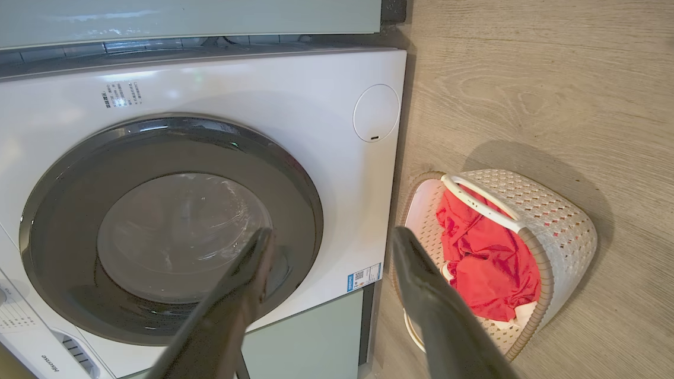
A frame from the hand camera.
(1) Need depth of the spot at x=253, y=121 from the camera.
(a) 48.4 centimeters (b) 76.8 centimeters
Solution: a
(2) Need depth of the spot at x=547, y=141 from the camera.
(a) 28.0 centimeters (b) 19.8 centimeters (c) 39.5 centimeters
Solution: c
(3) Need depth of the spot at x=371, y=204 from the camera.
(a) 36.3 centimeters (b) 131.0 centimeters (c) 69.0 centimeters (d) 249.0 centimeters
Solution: c
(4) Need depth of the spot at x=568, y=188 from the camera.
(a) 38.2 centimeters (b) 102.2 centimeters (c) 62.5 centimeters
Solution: a
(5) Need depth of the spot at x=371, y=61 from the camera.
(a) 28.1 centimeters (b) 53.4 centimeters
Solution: b
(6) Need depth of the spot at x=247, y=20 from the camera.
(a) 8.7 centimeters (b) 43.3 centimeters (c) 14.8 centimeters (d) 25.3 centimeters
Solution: b
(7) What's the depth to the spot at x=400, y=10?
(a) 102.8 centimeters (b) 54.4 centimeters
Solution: b
